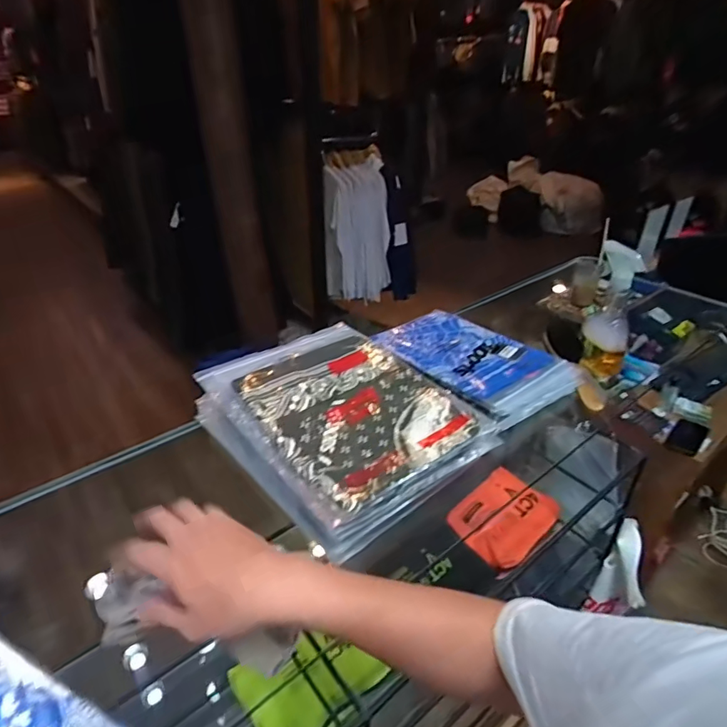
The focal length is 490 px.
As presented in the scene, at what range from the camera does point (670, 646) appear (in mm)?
253

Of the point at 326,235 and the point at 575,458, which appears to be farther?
the point at 326,235

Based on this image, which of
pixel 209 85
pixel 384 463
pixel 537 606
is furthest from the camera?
pixel 209 85

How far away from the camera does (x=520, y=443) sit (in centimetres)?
150.5

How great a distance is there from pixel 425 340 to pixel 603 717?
681 mm

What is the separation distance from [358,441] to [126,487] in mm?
1722

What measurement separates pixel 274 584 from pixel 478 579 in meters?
0.922

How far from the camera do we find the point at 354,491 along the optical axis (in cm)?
54.3

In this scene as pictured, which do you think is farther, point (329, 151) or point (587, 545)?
point (329, 151)

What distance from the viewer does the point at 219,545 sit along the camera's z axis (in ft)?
1.394

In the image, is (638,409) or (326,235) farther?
(326,235)

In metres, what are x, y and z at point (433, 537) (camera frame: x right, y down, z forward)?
(0.169, 0.421, 1.196)

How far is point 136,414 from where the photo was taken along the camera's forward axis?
2.542m

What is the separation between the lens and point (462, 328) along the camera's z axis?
938mm

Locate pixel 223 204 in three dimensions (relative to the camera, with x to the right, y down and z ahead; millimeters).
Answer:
(-671, -758, 2356)

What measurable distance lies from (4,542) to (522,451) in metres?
1.907

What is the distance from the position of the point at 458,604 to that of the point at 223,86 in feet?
7.471

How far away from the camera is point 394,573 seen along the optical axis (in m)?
1.134

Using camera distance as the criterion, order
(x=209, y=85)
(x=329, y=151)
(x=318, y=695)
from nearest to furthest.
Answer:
(x=318, y=695), (x=209, y=85), (x=329, y=151)

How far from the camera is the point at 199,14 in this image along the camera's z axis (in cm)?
192.9

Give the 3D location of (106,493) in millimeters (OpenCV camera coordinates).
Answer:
(-1029, 523, 1975)

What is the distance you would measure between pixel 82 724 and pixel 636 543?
1.205m

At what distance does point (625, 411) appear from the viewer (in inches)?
52.94
